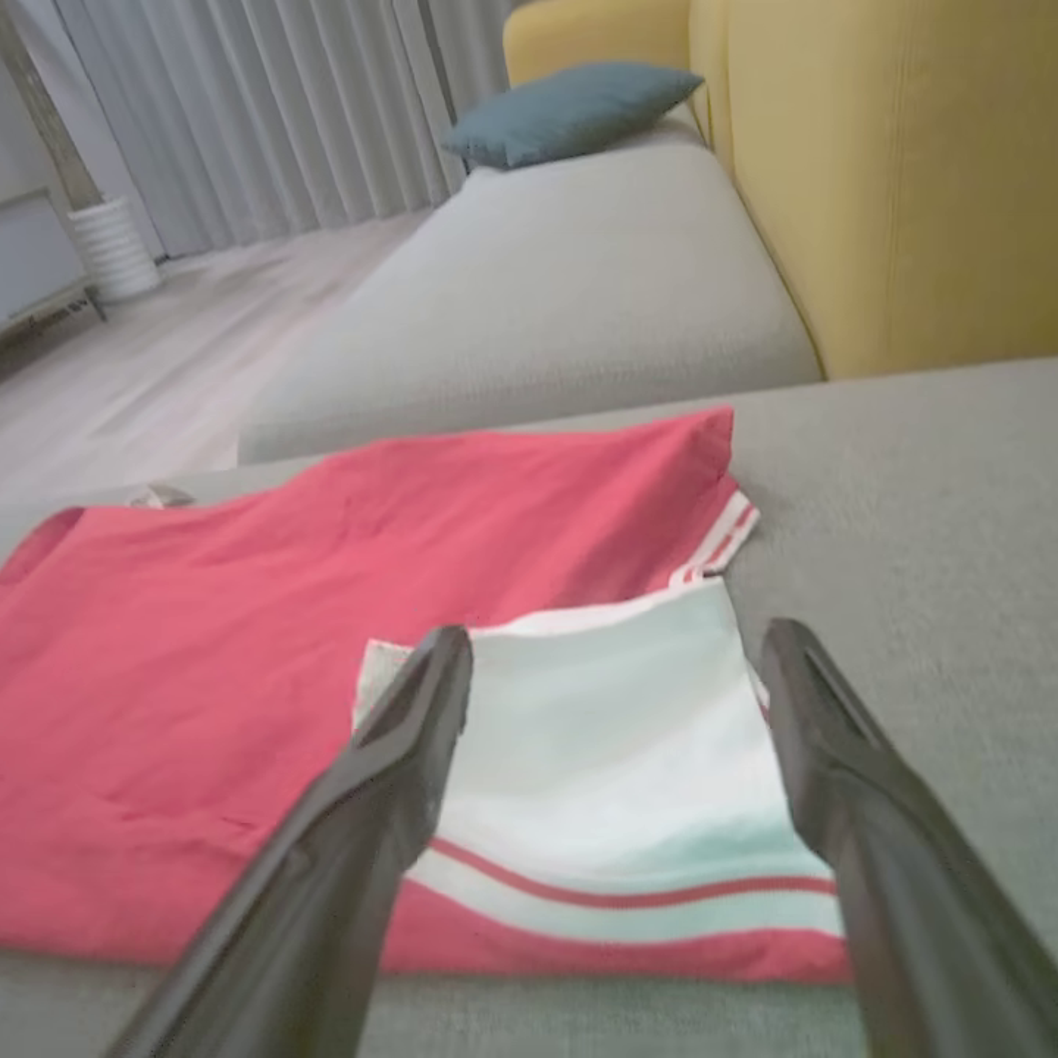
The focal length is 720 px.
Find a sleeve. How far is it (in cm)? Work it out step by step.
Position in the image: (607, 764)
Edges: (616, 973), (628, 601)
Size in the image = √((628 - 616)² + (973 - 601)²) = 372 px
Actual size ≈ 11.4 cm
Depth = focal length × actual size / size in the image = 720 × 11.4 / 372 = 22.1 cm
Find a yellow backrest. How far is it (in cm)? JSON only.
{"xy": [1016, 163], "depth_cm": 45.3}
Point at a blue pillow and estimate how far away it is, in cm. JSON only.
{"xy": [560, 112], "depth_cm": 150.5}
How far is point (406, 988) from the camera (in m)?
0.197
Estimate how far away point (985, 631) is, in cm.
25.1
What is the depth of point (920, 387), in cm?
41.3
